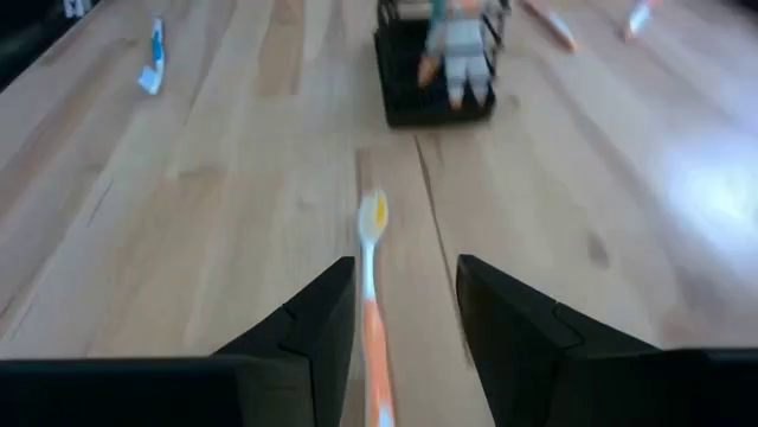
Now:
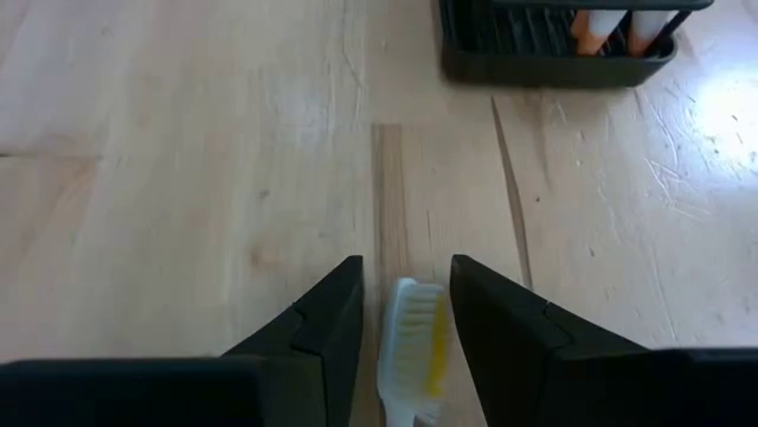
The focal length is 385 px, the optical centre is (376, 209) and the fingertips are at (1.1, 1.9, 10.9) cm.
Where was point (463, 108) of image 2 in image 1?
[400, 140]
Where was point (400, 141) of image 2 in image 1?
[369, 156]
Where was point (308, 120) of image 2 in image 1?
[323, 151]
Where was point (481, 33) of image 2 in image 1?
[402, 103]
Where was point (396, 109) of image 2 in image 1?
[366, 141]
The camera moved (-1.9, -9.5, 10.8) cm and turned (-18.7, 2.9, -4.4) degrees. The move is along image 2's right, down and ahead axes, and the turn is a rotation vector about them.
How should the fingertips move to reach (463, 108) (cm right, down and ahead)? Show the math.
Same point in image 1: (400, 140)
Lens distortion: small
Without the rotation = (400, 140) rotated by (18.7, -2.9, 4.4) degrees = (393, -1)
Disparity in y = -1 - 108 = -109 px
Pixels from centre = -1 - 209 = -210 px
Depth = (focal length × move down - pixels from centre × move ahead) / disparity = (385 × (-9.5) - (-210) × 10.8) / (-109) = (-3657.5 - (-2268)) / (-109) = -1389.5 / (-109) = 12.7 cm
Right of the camera = (x - centre x) × depth / focal length = (463 - 376) × 12.7 / 385 = 2.9 cm
Down from the camera = (y - centre y) × depth / focal length = (108 - 209) × 12.7 / 385 = -3.3 cm
From the fingertips = (right, down, depth) - fingertips = (2.9, -3.3, 12.7) - (1.1, 1.9, 10.9) = (1.8, -5.2, 1.8) cm
Would closing now pinch that exact spot? no
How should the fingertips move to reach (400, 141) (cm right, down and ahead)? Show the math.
Same point in image 1: (369, 156)
Lens distortion: small
Without the rotation = (369, 156) rotated by (18.7, -2.9, 4.4) degrees = (357, 15)
Disparity in y = 15 - 141 = -126 px
Pixels from centre = 15 - 209 = -194 px
Depth = (focal length × move down - pixels from centre × move ahead) / disparity = (385 × (-9.5) - (-194) × 10.8) / (-126) = (-3657.5 - (-2095.2)) / (-126) = -1562.3 / (-126) = 12.4 cm
Right of the camera = (x - centre x) × depth / focal length = (400 - 376) × 12.4 / 385 = 0.8 cm
Down from the camera = (y - centre y) × depth / focal length = (141 - 209) × 12.4 / 385 = -2.2 cm
From the fingertips = (right, down, depth) - fingertips = (0.8, -2.2, 12.4) - (1.1, 1.9, 10.9) = (-0.3, -4.1, 1.5) cm
Would closing now pinch that exact spot? no
